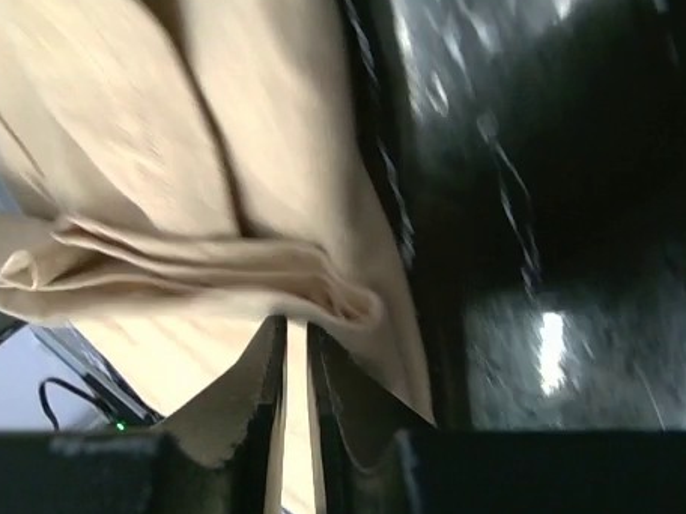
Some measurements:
### Can you tell me which is farther away, the spot at pixel (77,193) or the spot at pixel (97,406)?
a. the spot at pixel (97,406)
b. the spot at pixel (77,193)
a

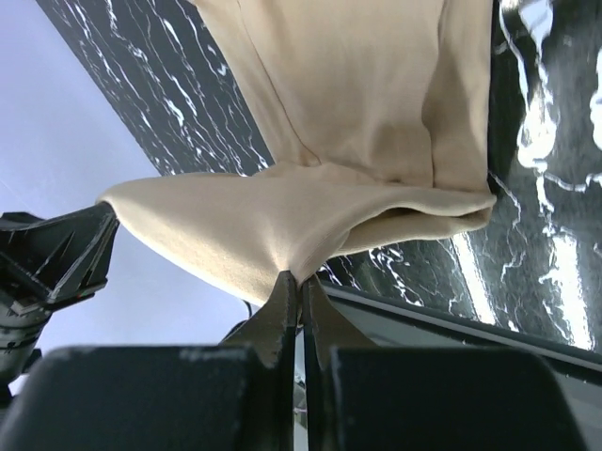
### Can you tell me which is farther away, the spot at pixel (333,198) or the spot at pixel (396,159)?
a. the spot at pixel (396,159)
b. the spot at pixel (333,198)
a

